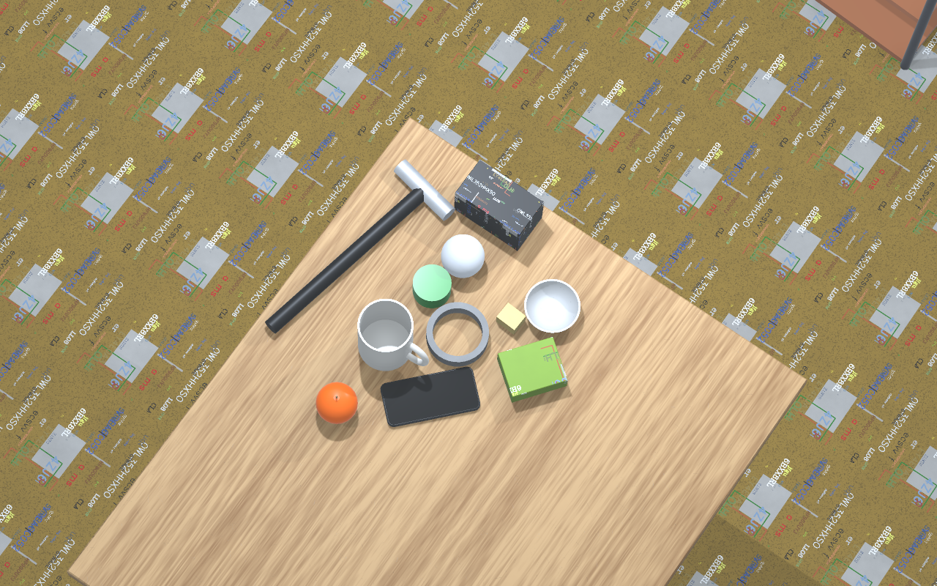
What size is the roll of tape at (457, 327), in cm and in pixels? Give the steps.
Real size ≈ 9.9 cm
Edges: (457, 302), (457, 365)
Size in pixels = 365 - 302 = 63 px
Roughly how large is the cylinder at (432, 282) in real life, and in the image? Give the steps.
Real size ≈ 6.7 cm
Edges: (432, 264), (432, 308)
Size in pixels = 308 - 264 = 44 px
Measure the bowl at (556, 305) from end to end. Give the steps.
Real size ≈ 8.5 cm
Edges: (524, 305), (580, 305)
Size in pixels = 580 - 524 = 56 px
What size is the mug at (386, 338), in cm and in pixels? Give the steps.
Real size ≈ 10.5 cm
Edges: (372, 302), (398, 367)
Size in pixels = sqrt((398 - 372)^2 + (367 - 302)^2) = 70 px
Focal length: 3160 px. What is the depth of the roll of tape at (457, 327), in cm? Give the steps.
Distance from the camera = focal length * real size / size in pixels = 3160 * 9.9 / 63 = 496.6 cm
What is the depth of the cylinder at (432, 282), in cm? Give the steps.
Distance from the camera = focal length * real size / size in pixels = 3160 * 6.7 / 44 = 481.2 cm
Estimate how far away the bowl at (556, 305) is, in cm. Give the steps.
Distance from the camera = focal length * real size / size in pixels = 3160 * 8.5 / 56 = 479.6 cm
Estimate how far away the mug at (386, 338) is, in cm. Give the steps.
Distance from the camera = focal length * real size / size in pixels = 3160 * 10.5 / 70 = 474.0 cm
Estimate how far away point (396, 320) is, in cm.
480.8
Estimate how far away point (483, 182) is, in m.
4.812
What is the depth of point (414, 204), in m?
4.855
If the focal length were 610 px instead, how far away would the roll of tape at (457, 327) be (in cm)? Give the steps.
Distance from the camera = focal length * real size / size in pixels = 610 * 9.9 / 63 = 95.9 cm
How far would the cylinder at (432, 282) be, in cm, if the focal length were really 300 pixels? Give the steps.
Distance from the camera = focal length * real size / size in pixels = 300 * 6.7 / 44 = 45.7 cm
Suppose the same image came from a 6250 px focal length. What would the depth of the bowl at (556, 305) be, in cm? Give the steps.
Distance from the camera = focal length * real size / size in pixels = 6250 * 8.5 / 56 = 948.7 cm
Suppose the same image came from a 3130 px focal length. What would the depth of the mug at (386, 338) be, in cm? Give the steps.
Distance from the camera = focal length * real size / size in pixels = 3130 * 10.5 / 70 = 469.5 cm
